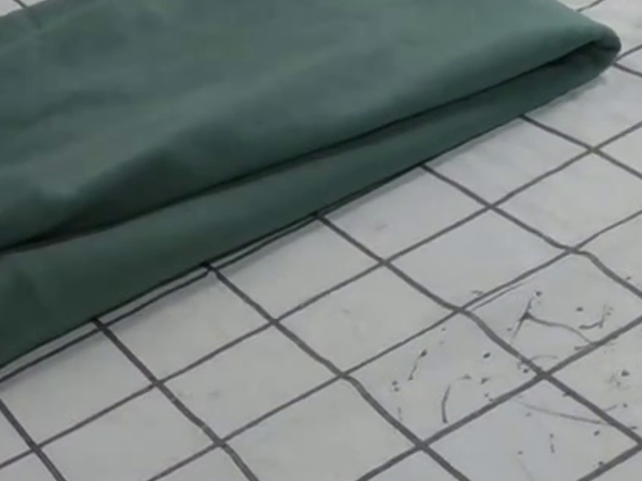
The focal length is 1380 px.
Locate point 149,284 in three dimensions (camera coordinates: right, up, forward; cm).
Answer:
(-6.2, -1.6, 50.3)

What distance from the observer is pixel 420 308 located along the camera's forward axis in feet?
1.606

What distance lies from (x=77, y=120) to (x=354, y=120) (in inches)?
4.34

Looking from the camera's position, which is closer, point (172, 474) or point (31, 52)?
point (172, 474)

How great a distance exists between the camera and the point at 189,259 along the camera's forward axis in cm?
50.7

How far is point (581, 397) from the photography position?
449 mm

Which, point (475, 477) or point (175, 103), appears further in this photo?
point (175, 103)

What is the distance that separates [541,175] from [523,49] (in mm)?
53

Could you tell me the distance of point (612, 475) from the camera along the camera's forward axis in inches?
16.62

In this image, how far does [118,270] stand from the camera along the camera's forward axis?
0.491m

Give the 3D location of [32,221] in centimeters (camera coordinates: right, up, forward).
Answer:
(-10.0, 0.7, 47.7)

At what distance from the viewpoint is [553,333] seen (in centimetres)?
47.4

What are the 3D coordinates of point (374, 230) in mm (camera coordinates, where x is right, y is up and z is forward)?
(20, 4, 531)

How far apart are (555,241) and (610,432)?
97 mm

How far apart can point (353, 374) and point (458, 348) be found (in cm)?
3.6

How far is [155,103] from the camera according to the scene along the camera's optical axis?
0.558 meters

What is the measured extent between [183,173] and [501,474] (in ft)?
0.529

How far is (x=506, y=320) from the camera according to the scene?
482 mm

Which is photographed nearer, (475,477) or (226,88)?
(475,477)

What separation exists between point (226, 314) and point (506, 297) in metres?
0.096

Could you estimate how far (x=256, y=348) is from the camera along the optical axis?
48.1cm
